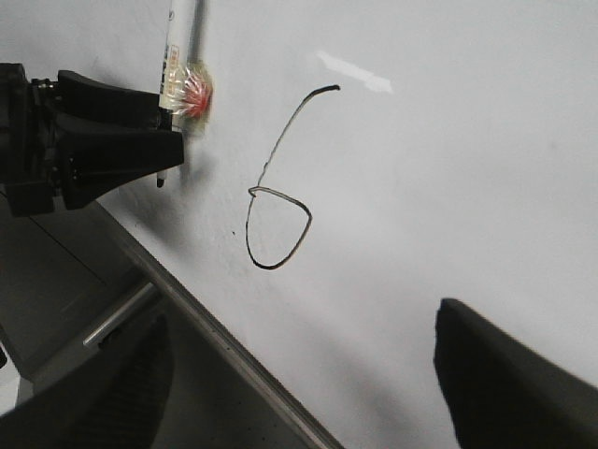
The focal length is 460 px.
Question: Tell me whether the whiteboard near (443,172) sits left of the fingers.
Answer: no

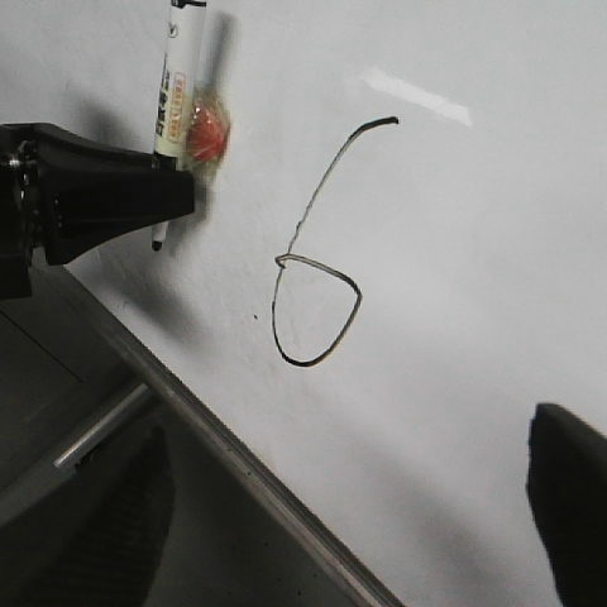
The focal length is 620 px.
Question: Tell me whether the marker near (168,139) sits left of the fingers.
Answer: yes

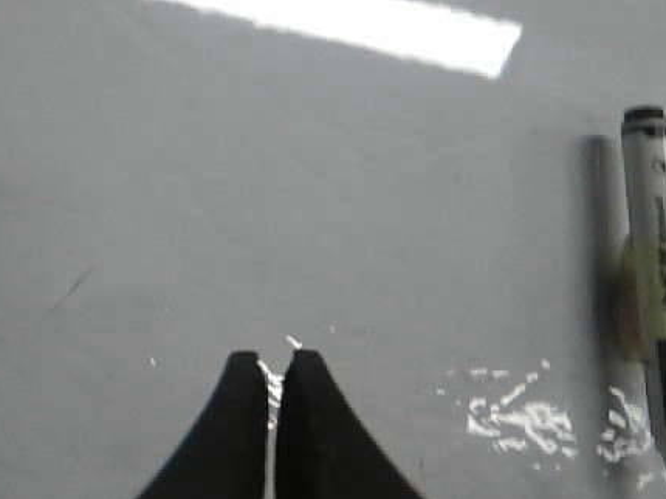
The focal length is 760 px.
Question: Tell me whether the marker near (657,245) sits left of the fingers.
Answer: no

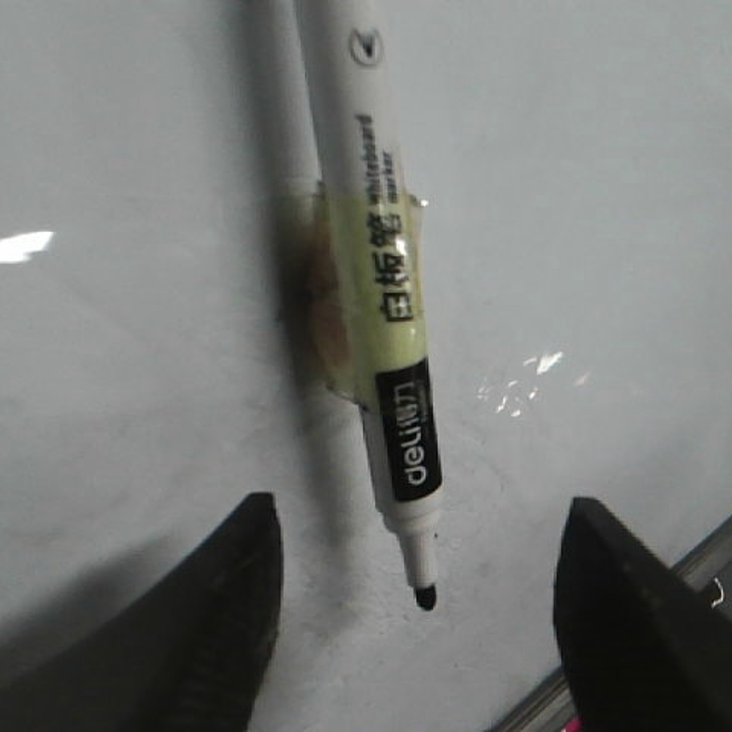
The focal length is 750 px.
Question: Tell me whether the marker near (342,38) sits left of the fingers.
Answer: yes

